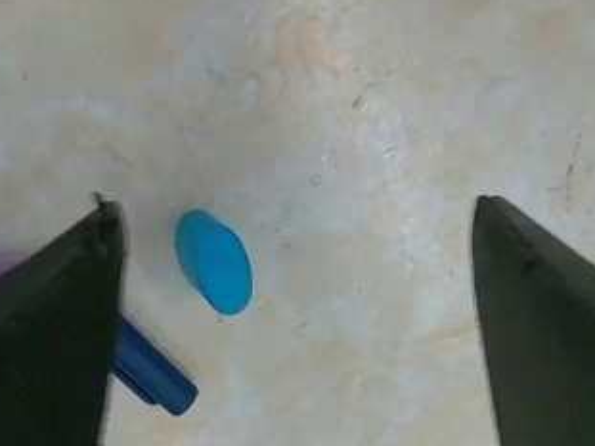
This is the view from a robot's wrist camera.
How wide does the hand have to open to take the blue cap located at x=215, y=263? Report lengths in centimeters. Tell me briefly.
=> From the image, the width of the blue cap located at x=215, y=263 is estimated at 1.8cm.
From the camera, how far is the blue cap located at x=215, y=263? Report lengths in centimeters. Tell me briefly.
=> Along the camera's viewing axis, the blue cap located at x=215, y=263 is 22.6cm out.
